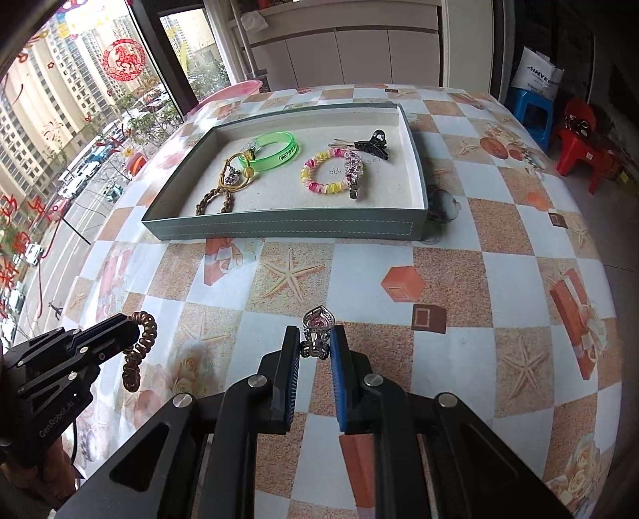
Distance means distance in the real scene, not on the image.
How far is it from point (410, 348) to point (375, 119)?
29.6 cm

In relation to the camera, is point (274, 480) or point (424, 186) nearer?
point (274, 480)

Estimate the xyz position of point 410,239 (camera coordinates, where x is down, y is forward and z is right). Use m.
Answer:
(-0.027, 0.189, 0.080)

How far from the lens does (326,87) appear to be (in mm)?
416

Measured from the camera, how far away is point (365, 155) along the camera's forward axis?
253 mm

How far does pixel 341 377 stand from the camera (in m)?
0.082

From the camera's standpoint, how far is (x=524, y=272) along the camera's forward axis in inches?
5.99

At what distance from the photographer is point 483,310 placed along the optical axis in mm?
150

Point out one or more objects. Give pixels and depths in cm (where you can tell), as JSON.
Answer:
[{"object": "silver heart-shaped pendant", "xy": [317, 331], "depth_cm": 12.7}, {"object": "patterned tablecloth", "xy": [499, 280], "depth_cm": 15.6}, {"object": "green bangle", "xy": [271, 151]}, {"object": "braided cord bracelet", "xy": [215, 201]}, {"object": "pink-and-yellow bead bracelet", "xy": [323, 175]}]

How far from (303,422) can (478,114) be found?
1.597 ft

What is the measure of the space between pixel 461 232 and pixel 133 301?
33.8 centimetres

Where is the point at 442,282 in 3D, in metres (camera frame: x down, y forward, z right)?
(0.007, 0.168, 0.098)

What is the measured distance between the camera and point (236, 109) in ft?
1.411

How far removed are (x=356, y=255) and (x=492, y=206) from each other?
0.154 meters

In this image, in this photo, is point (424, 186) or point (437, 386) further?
point (424, 186)

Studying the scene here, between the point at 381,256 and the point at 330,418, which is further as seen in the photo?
the point at 381,256

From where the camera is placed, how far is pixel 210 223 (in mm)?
211

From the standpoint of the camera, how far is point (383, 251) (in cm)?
19.1
